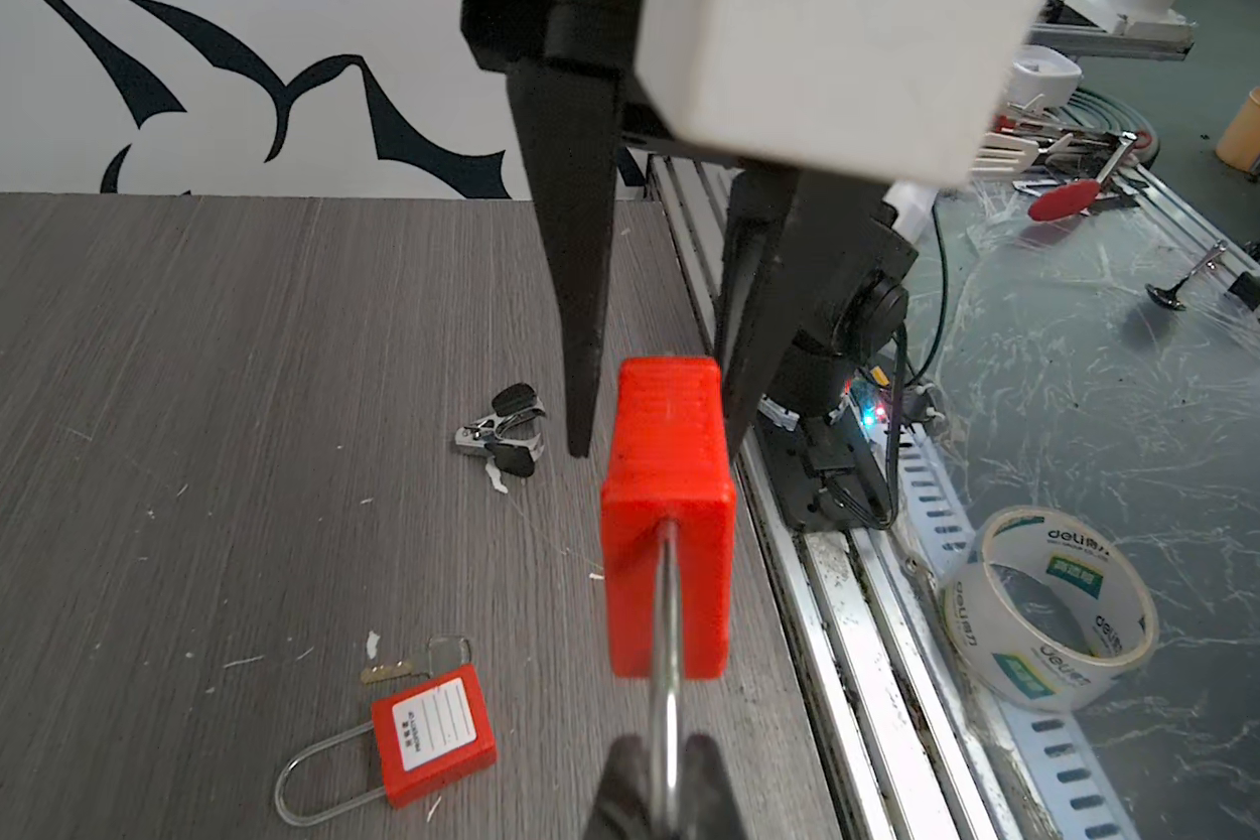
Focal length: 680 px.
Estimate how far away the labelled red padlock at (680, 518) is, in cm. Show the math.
Real span ≈ 2.0 cm
Opposite edges: (601, 518), (734, 518)
Span in pixels = 734 − 601 = 133 px
Distance from the camera = focal length × real span / span in pixels = 680 × 2.0 / 133 = 10.2 cm
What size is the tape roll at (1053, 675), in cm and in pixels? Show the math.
Real span ≈ 9.8 cm
Opposite edges: (994, 688), (1105, 539)
Span in pixels = √((1105 − 994)² + (688 − 539)²) = 186 px
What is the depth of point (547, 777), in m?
0.302
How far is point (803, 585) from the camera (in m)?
0.382
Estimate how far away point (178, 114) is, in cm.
56.9
